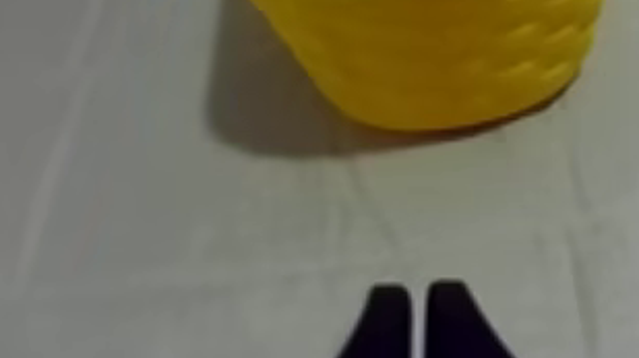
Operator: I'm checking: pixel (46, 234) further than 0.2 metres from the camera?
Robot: yep
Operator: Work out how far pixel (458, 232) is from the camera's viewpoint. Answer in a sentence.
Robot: Seen from the camera, pixel (458, 232) lies at a depth of 0.369 metres.
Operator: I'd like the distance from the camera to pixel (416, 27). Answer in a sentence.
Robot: In camera coordinates, pixel (416, 27) has a depth of 0.343 metres.
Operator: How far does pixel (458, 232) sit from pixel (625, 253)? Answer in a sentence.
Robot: The Euclidean distance from pixel (625, 253) to pixel (458, 232) measures 0.078 metres.
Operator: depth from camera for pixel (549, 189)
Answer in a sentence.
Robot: The range from the camera to pixel (549, 189) is 0.373 metres.
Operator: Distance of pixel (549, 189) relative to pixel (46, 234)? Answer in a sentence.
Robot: The distance of pixel (46, 234) from pixel (549, 189) is about 0.273 metres.
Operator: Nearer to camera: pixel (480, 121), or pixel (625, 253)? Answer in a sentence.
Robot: Comparing how far pixel (480, 121) and pixel (625, 253) are from the camera, the nearer is pixel (625, 253).
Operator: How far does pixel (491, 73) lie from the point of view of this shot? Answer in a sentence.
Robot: Pixel (491, 73) sits 0.373 metres from the camera.
